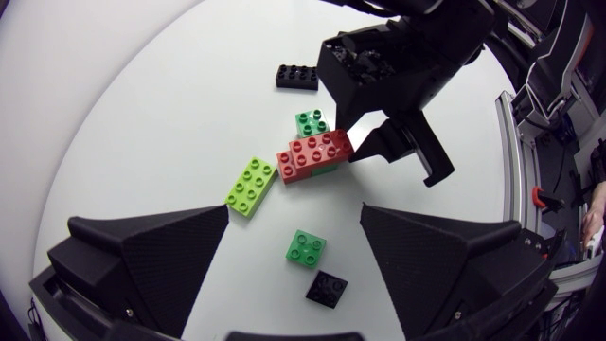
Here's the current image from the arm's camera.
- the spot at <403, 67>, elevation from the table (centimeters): 16.0
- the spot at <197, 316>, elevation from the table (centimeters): 0.0
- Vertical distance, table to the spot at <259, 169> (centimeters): 2.0
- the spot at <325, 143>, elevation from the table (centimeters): 4.0
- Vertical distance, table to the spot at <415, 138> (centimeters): 10.9
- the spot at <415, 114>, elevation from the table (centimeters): 11.3
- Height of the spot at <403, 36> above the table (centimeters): 17.0
